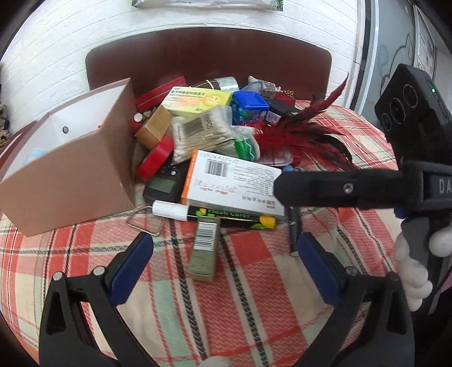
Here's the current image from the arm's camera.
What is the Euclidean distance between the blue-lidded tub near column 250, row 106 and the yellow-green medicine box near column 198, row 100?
8.9 cm
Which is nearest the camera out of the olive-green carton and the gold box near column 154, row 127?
The olive-green carton
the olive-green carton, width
2.2 cm
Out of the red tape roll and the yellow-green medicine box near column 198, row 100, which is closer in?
The red tape roll
